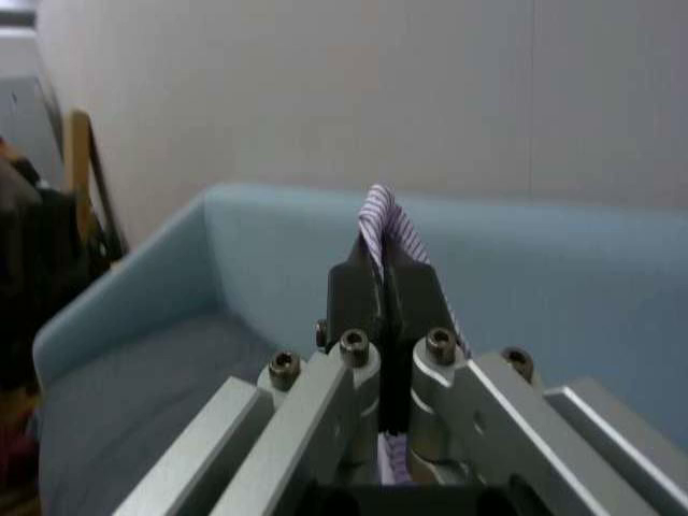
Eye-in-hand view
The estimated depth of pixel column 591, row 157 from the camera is 54 cm.
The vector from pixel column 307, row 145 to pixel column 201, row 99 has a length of 66 cm.
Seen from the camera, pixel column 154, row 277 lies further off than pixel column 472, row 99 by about 64 cm.
